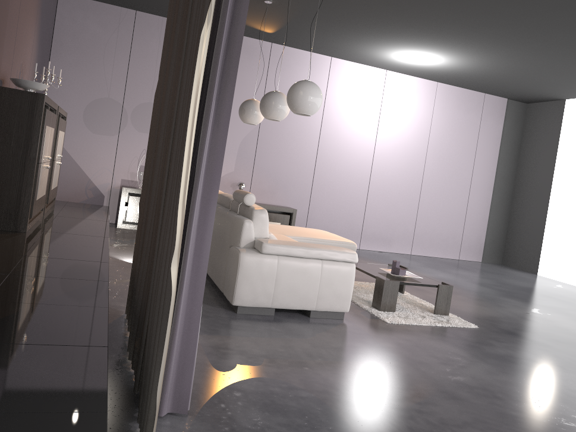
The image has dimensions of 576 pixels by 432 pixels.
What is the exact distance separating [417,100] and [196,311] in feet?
24.7

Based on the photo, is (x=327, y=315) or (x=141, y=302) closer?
(x=141, y=302)

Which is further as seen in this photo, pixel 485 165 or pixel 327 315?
pixel 485 165

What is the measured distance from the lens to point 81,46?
7065mm

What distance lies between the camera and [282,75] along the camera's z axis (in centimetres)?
801

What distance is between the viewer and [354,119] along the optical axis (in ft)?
27.8

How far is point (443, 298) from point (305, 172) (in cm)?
405

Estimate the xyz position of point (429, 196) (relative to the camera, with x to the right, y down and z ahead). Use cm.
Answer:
(245, -33, 910)

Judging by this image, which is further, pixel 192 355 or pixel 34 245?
pixel 34 245

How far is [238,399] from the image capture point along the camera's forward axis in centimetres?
242

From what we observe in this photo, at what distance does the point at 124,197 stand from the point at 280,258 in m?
3.94

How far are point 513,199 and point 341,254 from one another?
22.4 feet

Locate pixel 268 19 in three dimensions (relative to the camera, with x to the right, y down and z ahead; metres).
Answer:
(-0.25, -2.55, 6.73)

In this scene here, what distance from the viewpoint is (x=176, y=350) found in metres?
2.13

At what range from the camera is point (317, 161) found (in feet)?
27.4

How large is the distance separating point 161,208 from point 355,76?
22.1ft

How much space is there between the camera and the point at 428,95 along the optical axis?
8855mm

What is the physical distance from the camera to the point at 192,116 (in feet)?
5.19

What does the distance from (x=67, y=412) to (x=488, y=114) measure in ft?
30.1

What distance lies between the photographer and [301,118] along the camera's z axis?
818 centimetres

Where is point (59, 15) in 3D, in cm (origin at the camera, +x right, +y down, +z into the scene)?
(-305, -268, 694)

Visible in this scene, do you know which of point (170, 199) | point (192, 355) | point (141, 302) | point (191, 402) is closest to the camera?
point (170, 199)

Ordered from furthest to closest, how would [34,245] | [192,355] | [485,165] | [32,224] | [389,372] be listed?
[485,165] > [32,224] > [34,245] > [389,372] > [192,355]
